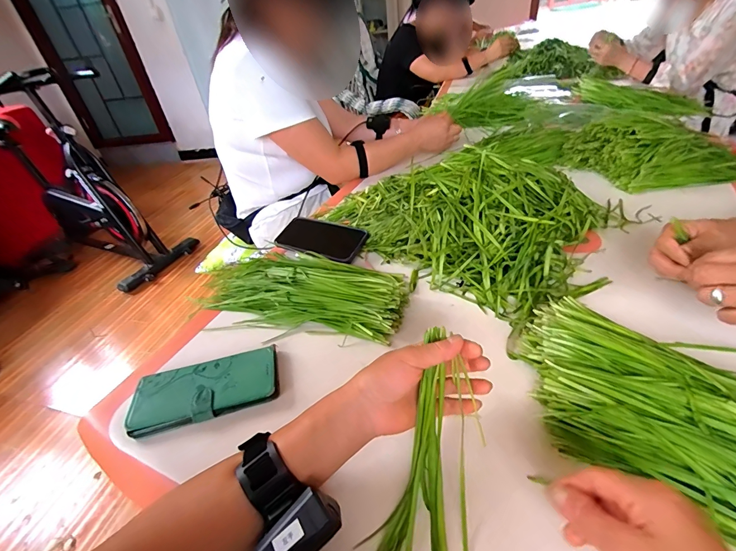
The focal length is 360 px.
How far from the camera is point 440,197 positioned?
0.56 m

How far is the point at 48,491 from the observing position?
3.518 ft

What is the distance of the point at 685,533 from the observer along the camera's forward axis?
7.89 inches

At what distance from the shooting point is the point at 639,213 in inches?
25.52

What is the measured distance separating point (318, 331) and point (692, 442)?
0.39 meters

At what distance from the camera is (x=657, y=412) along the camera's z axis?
32.8cm

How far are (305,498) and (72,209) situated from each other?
205.9 cm

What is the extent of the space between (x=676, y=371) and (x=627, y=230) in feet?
1.13

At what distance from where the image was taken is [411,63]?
175.4cm

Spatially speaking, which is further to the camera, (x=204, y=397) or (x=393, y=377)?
(x=204, y=397)

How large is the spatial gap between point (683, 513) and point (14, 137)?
245.1 cm

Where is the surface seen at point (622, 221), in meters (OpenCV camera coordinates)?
(0.442, -0.094, 0.630)

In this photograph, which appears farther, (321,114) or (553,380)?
(321,114)

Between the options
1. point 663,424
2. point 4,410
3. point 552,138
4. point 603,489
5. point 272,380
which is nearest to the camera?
point 603,489

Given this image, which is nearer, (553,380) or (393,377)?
(393,377)

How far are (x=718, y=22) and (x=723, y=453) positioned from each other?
1534mm

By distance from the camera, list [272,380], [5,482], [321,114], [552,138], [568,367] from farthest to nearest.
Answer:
[5,482] > [321,114] > [552,138] > [272,380] > [568,367]

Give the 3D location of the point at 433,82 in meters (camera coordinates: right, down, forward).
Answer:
(0.327, -0.965, 1.810)

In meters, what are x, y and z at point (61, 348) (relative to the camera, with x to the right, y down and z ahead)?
(-1.299, 0.309, 1.537)

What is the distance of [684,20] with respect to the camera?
49.84 inches

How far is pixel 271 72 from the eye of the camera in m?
0.78

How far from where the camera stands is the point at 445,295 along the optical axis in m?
0.53

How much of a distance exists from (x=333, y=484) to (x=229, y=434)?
0.456 feet
